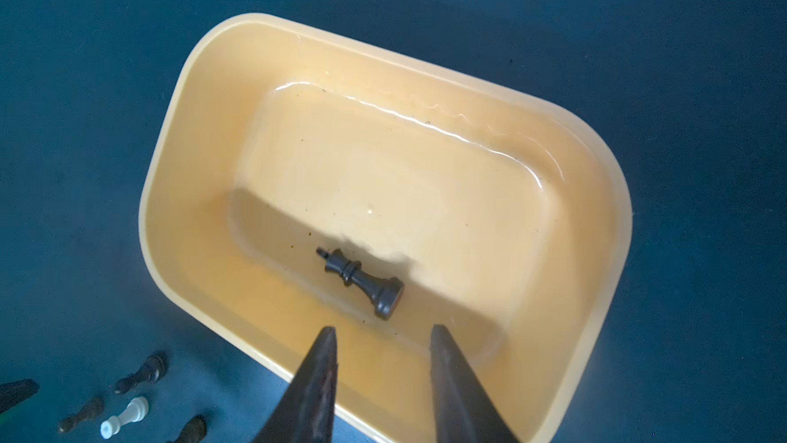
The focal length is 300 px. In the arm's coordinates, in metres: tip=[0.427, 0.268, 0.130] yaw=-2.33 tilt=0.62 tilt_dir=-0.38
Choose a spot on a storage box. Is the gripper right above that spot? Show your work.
Storage box: at (163, 174)
Spot straight below the gripper: (416, 275)
Offset right in the picture ≈ -0.150 m
Offset up in the picture ≈ 0.063 m
Picture right, in the arm's axes = (cos(yaw), sin(yaw)) = (cos(-2.33), sin(-2.33)) = (-0.688, -0.725)
Picture up, in the arm's axes = (-sin(yaw), cos(yaw)) = (0.725, -0.688)
Move = offset right × picture right + offset up × picture up = -0.150 × (-0.688, -0.725) + 0.063 × (0.725, -0.688) = (0.149, 0.065) m
New position = tip + move = (0.427, 0.268) + (0.149, 0.065) = (0.576, 0.333) m
Length of the move = √(0.149² + 0.065²) = 0.163 m
Lined up (within 0.02 m)? 0.163 ≥ 0.02, so no
